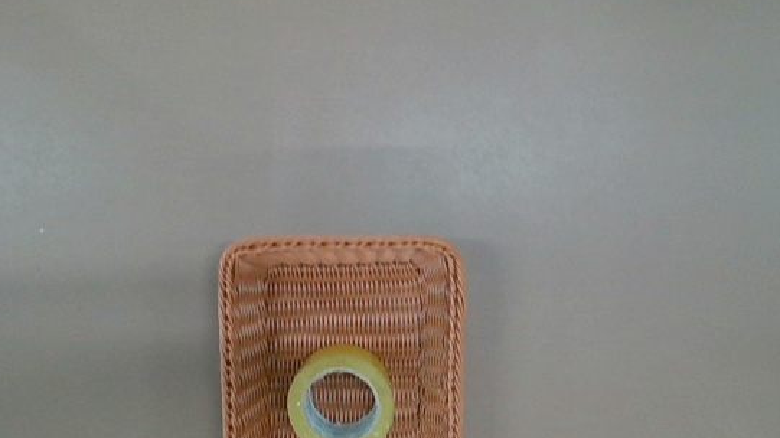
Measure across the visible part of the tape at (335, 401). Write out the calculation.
True span: about 11.0 cm
Edge pixels: (287, 401), (392, 401)
Apparent span = 392 - 287 = 105 px
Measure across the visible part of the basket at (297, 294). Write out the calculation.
True span: about 24.1 cm
Edge pixels: (224, 398), (460, 398)
Apparent span = 460 - 224 = 236 px
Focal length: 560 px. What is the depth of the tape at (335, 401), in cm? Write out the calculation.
Depth = focal length * true span / apparent span = 560 * 11.0 / 105 = 58.7 cm
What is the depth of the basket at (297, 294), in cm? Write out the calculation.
Depth = focal length * true span / apparent span = 560 * 24.1 / 236 = 57.2 cm
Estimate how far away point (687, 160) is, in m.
0.615
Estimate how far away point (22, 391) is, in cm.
61.4
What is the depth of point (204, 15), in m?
0.586
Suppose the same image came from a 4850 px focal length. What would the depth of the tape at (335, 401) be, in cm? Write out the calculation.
Depth = focal length * true span / apparent span = 4850 * 11.0 / 105 = 508.1 cm
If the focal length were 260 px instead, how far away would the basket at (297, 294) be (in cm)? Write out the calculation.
Depth = focal length * true span / apparent span = 260 * 24.1 / 236 = 26.6 cm
